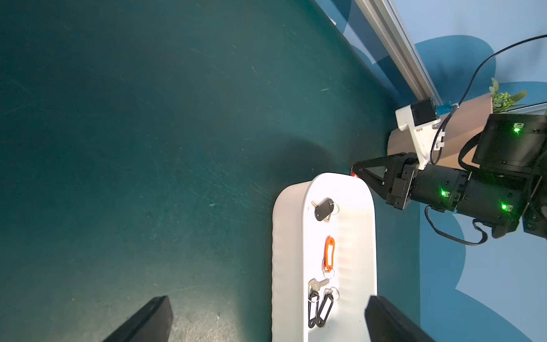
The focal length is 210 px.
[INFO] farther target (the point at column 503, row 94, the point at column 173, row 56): The point at column 503, row 94.
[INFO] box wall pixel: column 287, row 253
